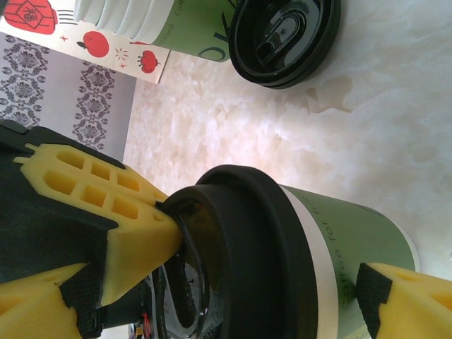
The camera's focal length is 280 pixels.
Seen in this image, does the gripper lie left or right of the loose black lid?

Left

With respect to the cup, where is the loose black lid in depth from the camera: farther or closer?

Farther

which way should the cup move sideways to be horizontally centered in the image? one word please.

Left

